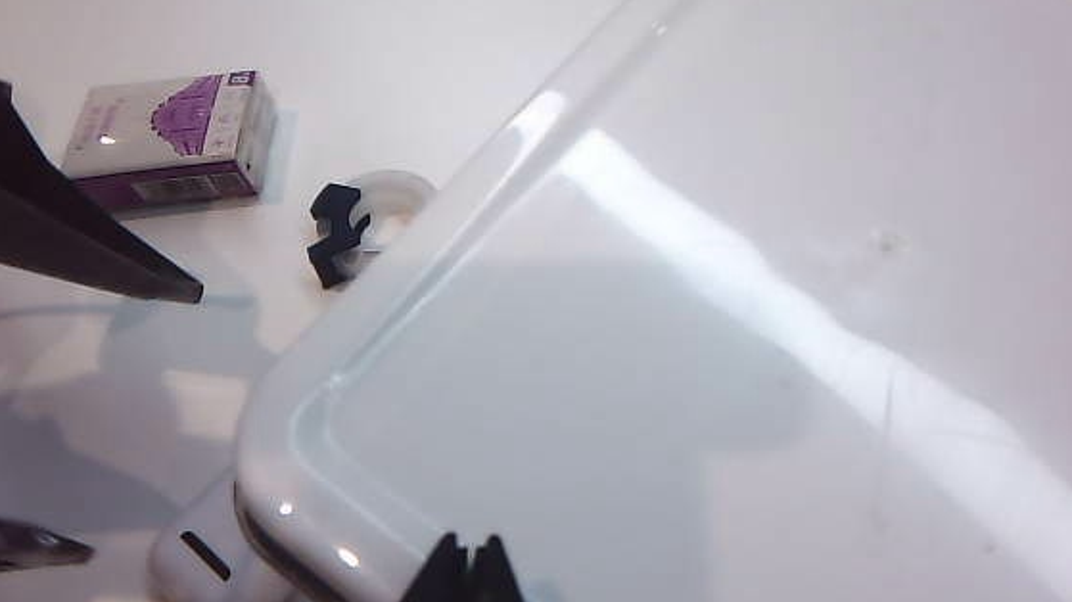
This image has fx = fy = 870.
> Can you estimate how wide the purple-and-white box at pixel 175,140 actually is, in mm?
53 millimetres
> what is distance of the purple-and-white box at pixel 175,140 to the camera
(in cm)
35.5 centimetres
